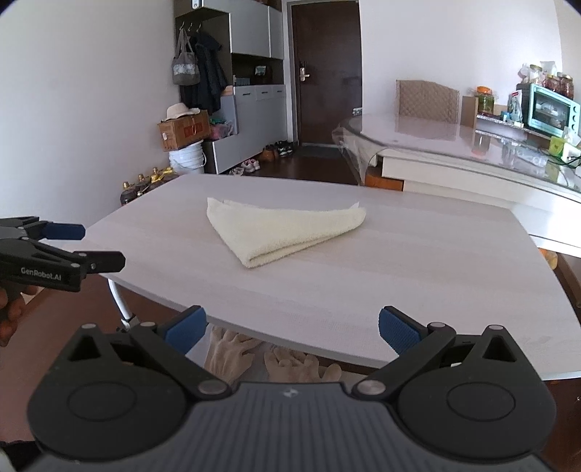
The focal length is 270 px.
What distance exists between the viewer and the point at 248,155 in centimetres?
278.4

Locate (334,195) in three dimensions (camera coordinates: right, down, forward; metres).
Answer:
(0.082, -0.090, 0.492)

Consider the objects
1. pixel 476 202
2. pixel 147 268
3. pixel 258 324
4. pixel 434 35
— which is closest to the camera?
pixel 258 324

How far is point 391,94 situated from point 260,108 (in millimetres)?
1636

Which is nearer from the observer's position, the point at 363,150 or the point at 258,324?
the point at 258,324

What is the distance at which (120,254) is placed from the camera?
20.9 cm

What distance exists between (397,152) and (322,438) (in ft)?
1.654

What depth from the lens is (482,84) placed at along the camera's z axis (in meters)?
1.263

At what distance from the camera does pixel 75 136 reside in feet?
4.174

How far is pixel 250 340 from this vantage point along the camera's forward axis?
22.49 inches

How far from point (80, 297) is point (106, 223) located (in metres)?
1.182

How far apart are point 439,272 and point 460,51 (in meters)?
1.916

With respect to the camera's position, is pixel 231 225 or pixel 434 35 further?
pixel 434 35

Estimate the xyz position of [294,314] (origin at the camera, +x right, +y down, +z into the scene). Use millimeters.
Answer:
(3, 66, 250)

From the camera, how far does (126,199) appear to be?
175.0cm

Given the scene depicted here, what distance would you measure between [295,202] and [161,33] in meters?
2.355

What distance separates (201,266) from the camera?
321mm

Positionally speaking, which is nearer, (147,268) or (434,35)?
(147,268)

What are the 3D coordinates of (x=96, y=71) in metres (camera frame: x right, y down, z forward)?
(-1.372, -1.215, 1.227)

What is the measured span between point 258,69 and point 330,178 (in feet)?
6.176

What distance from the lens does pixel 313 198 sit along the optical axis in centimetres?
48.4

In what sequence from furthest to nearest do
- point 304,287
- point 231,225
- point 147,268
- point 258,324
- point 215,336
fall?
point 215,336
point 231,225
point 147,268
point 304,287
point 258,324

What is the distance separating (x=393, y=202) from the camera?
0.459m
